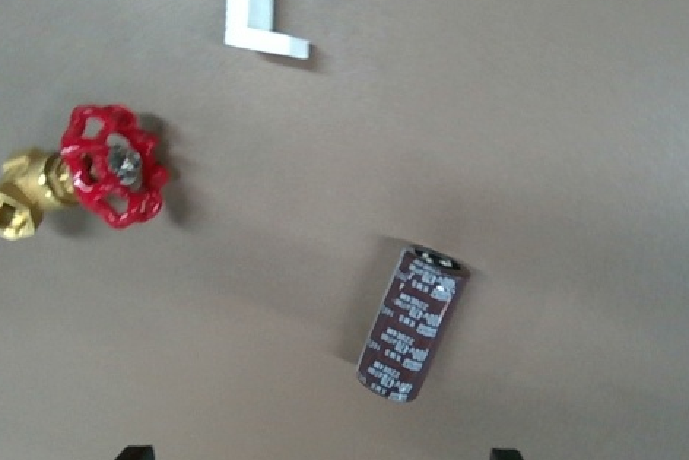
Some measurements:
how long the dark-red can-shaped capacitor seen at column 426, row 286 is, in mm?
64 mm
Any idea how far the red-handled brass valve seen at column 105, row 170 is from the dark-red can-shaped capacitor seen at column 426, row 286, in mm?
132 mm
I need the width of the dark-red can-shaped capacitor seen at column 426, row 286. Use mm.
27 mm
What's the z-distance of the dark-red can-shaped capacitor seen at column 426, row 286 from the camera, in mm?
225 mm
